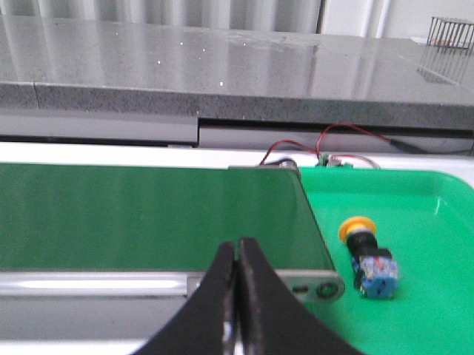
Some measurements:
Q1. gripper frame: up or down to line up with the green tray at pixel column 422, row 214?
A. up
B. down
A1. B

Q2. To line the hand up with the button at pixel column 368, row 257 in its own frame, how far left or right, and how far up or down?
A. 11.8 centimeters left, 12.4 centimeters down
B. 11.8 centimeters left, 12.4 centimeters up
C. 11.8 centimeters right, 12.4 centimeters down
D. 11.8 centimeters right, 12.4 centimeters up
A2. C

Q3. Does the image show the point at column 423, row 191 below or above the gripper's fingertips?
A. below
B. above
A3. B

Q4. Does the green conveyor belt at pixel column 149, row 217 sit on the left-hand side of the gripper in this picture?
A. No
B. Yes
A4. B

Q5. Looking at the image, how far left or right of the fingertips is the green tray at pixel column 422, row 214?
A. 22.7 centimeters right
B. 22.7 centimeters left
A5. A

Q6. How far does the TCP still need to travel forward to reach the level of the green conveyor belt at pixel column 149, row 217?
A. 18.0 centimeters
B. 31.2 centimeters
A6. A

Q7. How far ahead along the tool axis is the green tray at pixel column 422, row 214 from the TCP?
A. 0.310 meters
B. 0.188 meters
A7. A

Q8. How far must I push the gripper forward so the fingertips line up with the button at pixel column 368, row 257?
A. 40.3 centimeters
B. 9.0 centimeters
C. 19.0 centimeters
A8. C

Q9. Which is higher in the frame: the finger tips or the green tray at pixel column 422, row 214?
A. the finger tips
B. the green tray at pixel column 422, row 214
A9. B

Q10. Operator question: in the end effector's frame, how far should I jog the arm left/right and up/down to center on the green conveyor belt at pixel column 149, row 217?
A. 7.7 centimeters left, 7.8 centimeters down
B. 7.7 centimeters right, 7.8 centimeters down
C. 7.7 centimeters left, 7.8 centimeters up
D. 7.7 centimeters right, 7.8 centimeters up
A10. A

